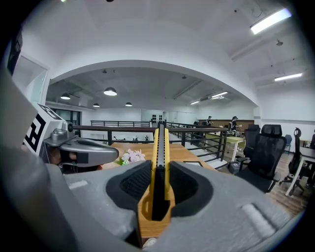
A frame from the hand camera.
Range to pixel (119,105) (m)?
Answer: 5.86 m
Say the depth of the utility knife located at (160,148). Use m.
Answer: 0.12 m
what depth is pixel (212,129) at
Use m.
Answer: 1.44 m
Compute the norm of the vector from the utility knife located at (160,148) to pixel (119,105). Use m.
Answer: 6.86 m
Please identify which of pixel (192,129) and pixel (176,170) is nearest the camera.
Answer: Pixel (176,170)
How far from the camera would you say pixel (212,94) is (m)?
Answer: 4.69 m
